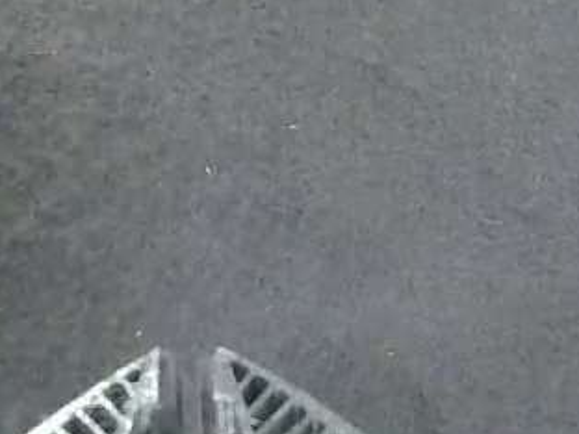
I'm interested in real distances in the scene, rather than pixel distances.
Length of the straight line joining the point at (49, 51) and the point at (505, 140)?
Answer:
approximately 0.116 m
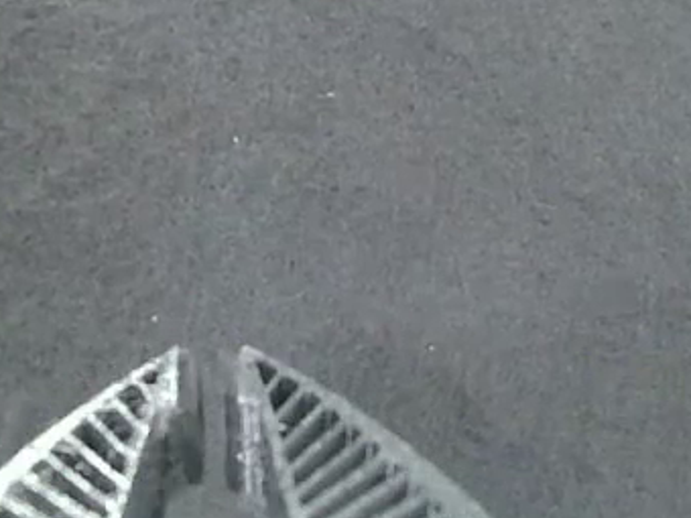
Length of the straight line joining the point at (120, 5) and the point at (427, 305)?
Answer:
approximately 0.092 m
